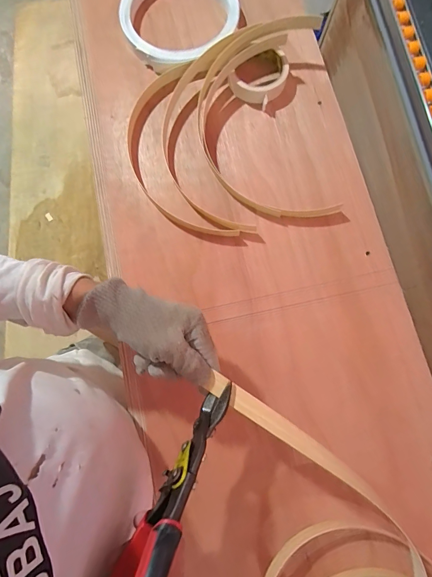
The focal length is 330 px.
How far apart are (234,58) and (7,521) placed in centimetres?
60.3

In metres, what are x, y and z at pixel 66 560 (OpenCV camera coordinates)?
(-0.108, 0.196, 0.237)

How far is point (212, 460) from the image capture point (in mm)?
429

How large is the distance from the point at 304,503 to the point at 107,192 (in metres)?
0.51

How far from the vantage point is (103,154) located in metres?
0.51

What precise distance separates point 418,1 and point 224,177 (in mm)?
809

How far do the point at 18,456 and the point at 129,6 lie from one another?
683 mm

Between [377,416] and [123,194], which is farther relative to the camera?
[123,194]

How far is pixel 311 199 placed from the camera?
1.647ft

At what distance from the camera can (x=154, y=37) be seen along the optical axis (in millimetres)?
584

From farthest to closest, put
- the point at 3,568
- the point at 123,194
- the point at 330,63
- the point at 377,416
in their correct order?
1. the point at 330,63
2. the point at 123,194
3. the point at 377,416
4. the point at 3,568

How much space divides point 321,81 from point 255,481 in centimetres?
61.0

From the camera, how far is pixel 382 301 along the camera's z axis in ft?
1.50

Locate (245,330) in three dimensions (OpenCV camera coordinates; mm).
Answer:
(41, 58, 455)

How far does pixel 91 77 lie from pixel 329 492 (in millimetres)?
721

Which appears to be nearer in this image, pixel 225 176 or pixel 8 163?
pixel 225 176

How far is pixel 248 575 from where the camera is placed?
0.39 m

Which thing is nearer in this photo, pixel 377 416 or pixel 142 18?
pixel 377 416

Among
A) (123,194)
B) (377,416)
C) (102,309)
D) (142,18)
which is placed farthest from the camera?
(142,18)

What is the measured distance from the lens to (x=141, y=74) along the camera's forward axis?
0.54 meters

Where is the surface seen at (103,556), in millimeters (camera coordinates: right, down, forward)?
(-100, 239, 295)

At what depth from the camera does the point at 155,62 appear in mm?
536

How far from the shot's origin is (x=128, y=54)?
0.54 metres
